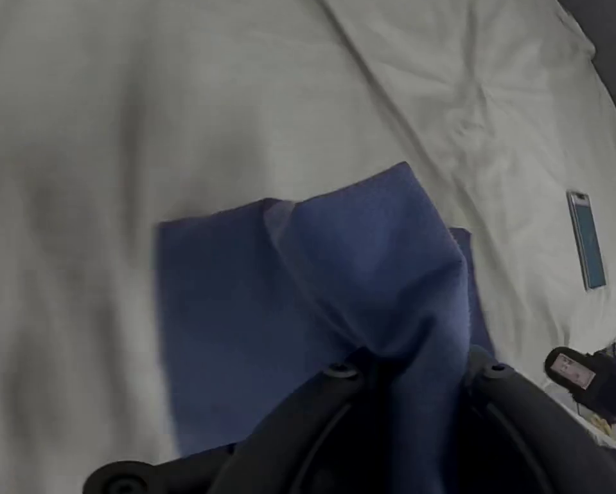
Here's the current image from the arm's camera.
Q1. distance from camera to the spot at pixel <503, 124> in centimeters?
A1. About 41.9cm

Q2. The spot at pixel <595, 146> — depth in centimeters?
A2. About 54.4cm

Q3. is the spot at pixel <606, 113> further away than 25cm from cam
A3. Yes

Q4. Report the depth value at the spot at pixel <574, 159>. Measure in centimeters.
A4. About 49.8cm

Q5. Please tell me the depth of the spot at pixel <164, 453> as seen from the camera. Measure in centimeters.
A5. About 19.9cm

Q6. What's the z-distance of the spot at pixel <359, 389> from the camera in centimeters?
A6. About 8.7cm

